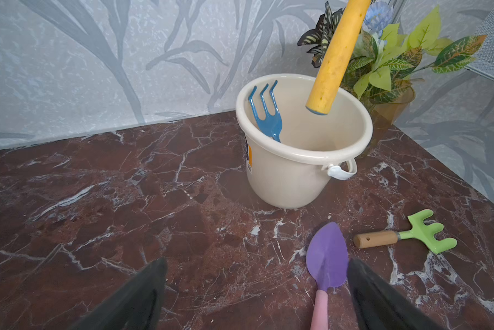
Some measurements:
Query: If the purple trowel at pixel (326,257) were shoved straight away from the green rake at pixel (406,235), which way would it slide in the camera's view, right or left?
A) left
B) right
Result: A)
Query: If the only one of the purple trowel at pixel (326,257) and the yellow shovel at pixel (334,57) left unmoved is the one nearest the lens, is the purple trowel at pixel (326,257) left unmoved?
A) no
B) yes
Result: A)
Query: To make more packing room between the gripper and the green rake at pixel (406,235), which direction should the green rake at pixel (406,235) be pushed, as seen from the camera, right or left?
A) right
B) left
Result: A)
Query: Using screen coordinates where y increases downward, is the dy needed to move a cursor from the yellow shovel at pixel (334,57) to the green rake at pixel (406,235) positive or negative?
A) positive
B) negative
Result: A)
